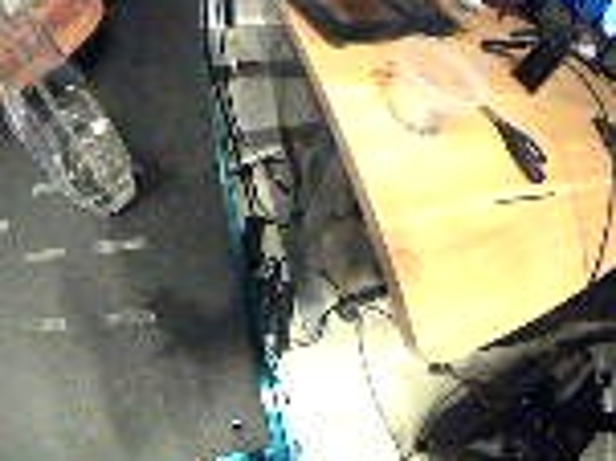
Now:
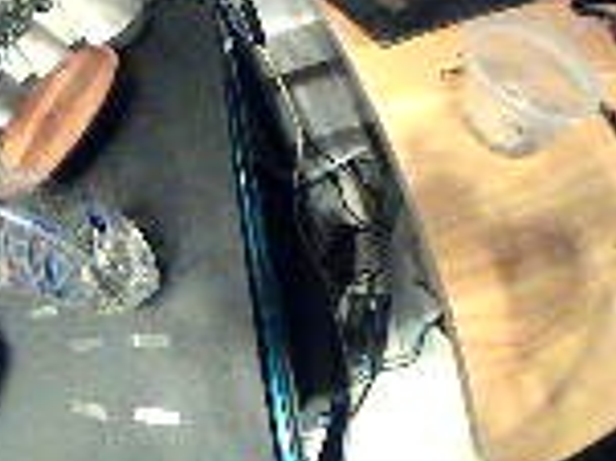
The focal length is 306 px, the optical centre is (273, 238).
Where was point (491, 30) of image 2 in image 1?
[414, 49]
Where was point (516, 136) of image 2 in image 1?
[424, 121]
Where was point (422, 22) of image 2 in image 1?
[361, 35]
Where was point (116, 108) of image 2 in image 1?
[91, 50]
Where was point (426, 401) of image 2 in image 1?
[327, 381]
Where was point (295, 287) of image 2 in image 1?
hidden
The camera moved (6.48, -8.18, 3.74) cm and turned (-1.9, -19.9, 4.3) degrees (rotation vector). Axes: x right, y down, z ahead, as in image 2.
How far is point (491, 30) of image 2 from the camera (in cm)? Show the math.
In image 1: (414, 49)
Lens distortion: too large to triangulate
Depth by eye ≈ 18.7 cm
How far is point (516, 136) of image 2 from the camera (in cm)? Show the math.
In image 1: (424, 121)
Lens distortion: too large to triangulate
Depth by eye ≈ 19.4 cm
